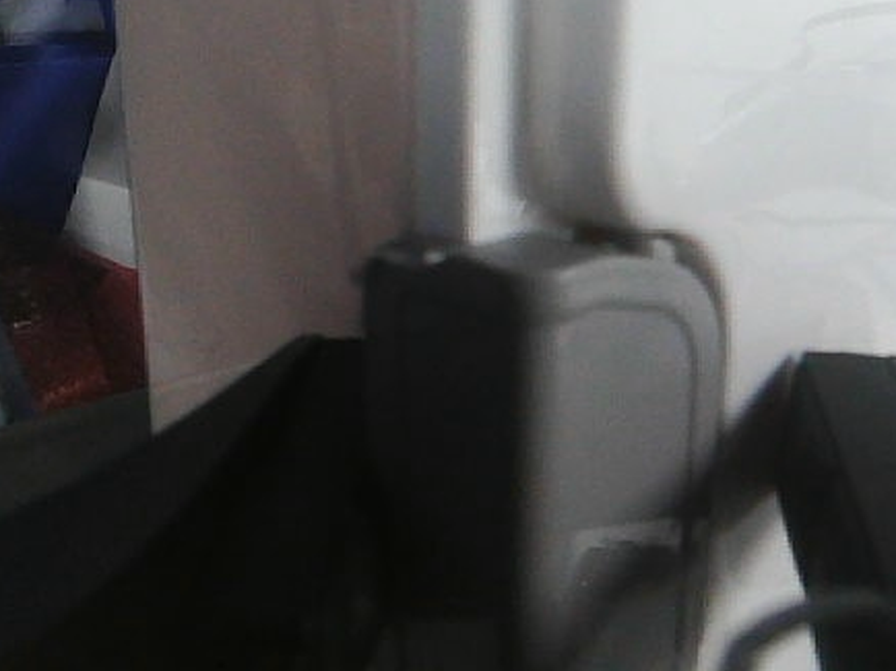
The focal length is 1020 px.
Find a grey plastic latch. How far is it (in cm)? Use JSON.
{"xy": [548, 368], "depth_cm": 8.2}
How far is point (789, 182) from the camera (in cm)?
10.9
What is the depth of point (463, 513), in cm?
8.9
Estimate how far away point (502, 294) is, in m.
0.08
